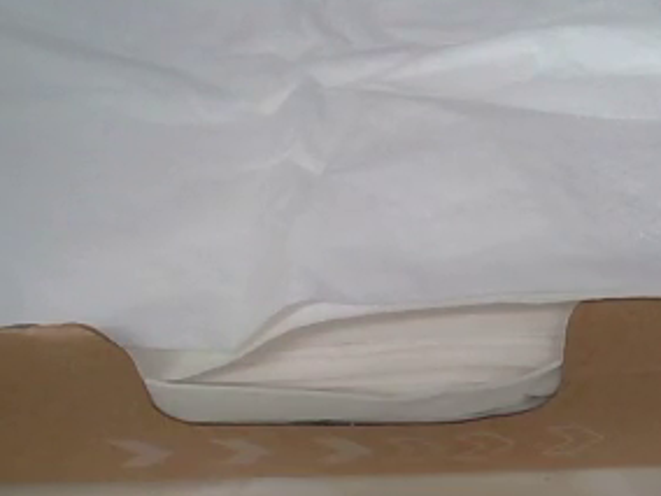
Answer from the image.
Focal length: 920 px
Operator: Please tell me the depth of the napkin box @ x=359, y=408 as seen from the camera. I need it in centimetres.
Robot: It's about 18.0 cm away.
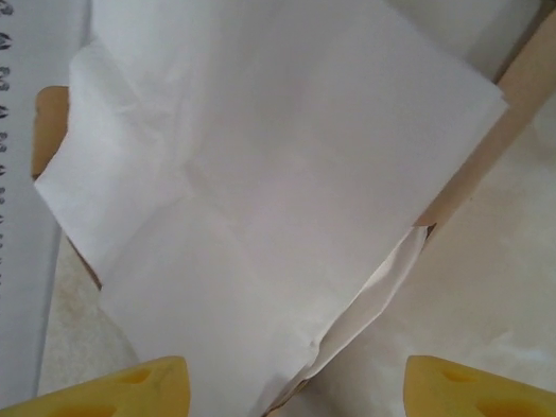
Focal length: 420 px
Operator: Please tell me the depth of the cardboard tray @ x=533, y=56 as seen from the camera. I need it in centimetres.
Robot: It's about 8.2 cm away.
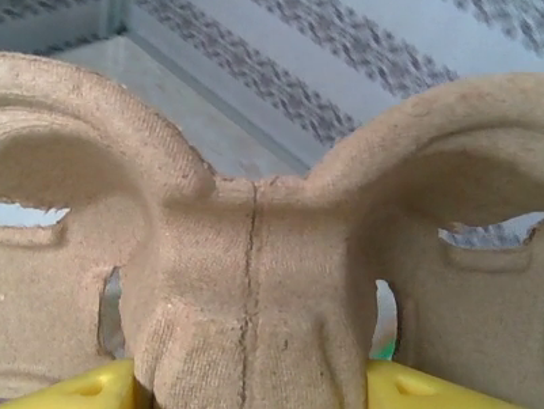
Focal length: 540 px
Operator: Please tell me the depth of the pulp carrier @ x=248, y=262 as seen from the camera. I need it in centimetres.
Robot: It's about 8.2 cm away.
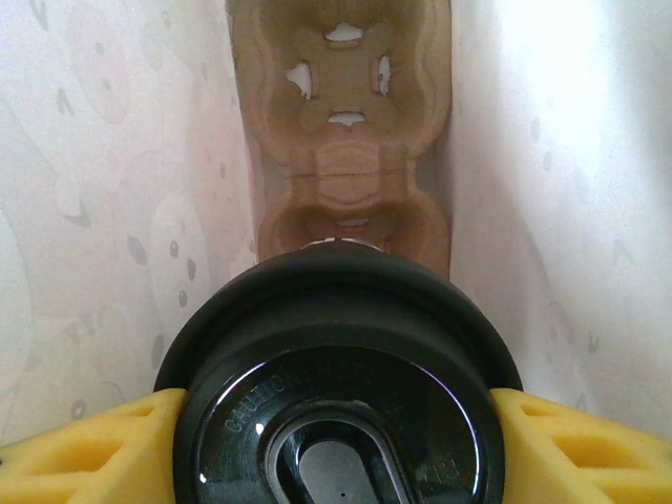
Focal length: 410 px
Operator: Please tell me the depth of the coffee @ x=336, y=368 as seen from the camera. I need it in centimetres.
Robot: It's about 7.5 cm away.
